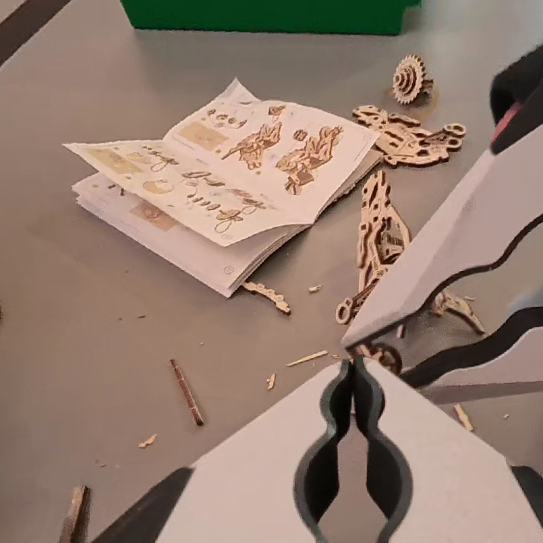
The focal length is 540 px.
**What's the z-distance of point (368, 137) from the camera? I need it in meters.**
That's 0.443 meters.

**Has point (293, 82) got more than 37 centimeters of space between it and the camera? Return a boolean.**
true

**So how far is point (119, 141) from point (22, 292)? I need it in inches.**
Straight line: 6.5 inches.

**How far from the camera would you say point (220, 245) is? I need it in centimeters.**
40.1 centimeters, roughly.

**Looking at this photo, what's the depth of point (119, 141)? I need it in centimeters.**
Point (119, 141) sits about 52.4 centimeters away.

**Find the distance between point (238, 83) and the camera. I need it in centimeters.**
53.9 centimeters or so.

